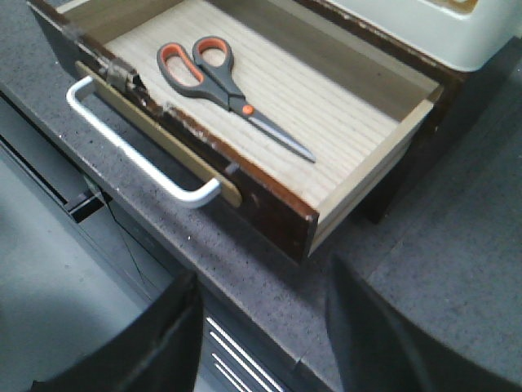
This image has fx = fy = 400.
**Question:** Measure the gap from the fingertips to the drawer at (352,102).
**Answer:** roughly 0.309 m

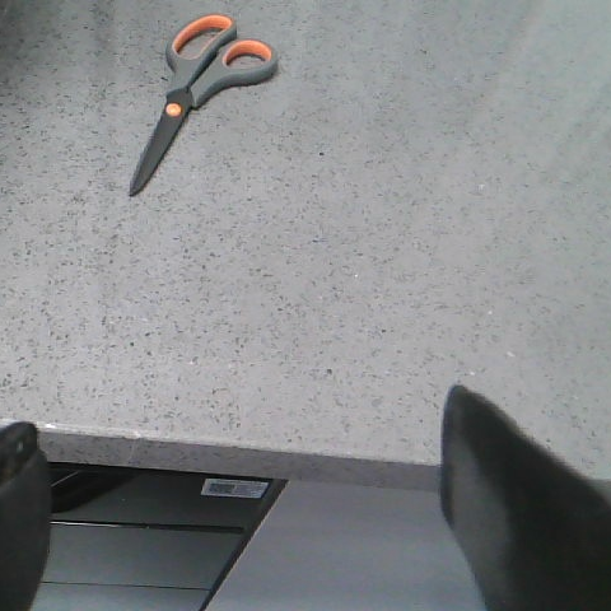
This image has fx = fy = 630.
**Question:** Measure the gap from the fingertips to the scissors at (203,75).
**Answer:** roughly 0.379 m

